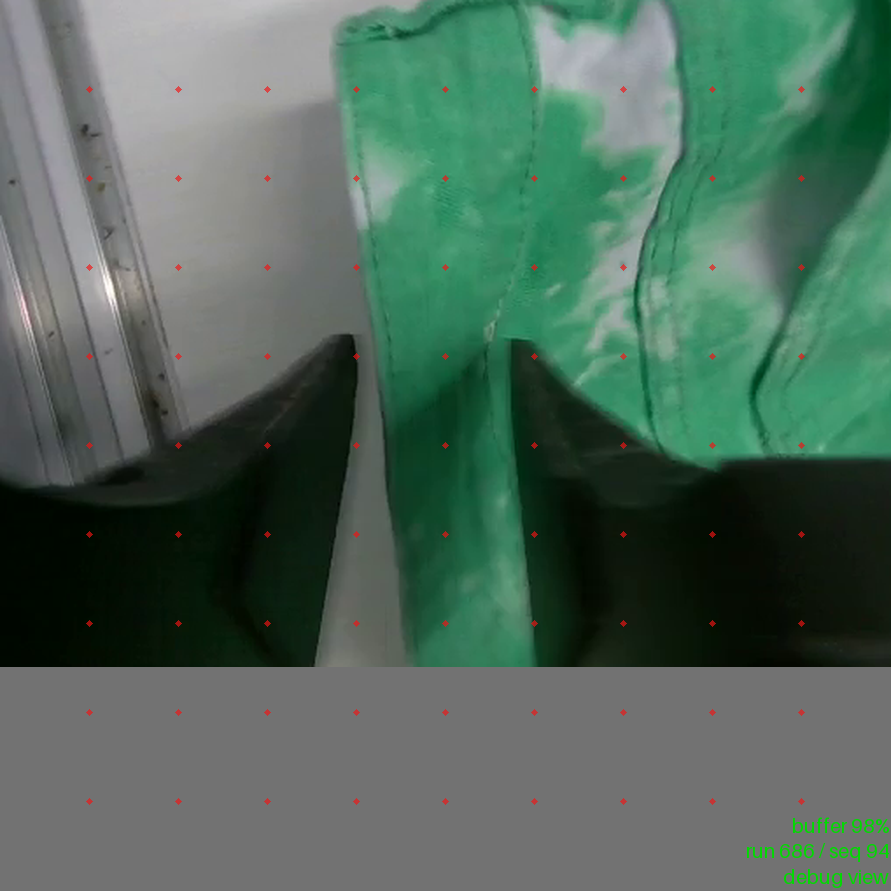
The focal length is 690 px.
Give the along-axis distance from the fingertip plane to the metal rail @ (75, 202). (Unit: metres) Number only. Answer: 0.062
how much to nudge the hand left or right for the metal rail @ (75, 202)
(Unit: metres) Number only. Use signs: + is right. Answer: -0.107
